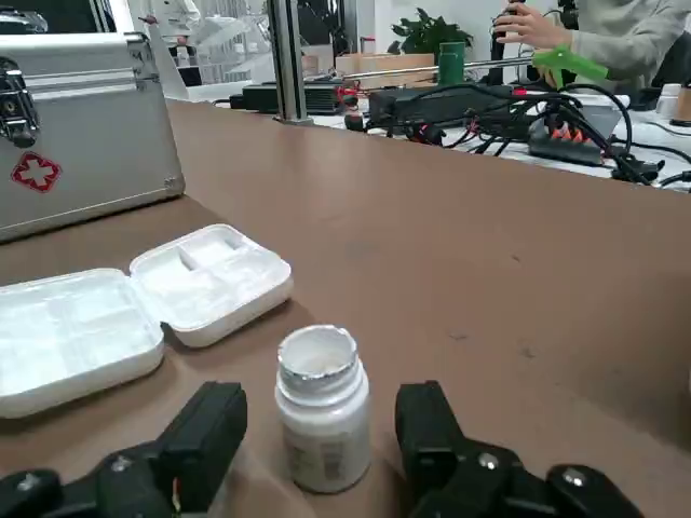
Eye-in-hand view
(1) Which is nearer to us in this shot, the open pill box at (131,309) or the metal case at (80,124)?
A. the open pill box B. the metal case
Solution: A. the open pill box
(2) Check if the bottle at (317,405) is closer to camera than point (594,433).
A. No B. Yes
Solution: B. Yes
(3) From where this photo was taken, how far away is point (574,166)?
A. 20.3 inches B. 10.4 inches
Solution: A. 20.3 inches
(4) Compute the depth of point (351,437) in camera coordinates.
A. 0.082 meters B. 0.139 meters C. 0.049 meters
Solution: B. 0.139 meters
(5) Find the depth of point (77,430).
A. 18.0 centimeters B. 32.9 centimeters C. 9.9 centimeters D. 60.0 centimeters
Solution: A. 18.0 centimeters
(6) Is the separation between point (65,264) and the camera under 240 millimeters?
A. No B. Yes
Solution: A. No
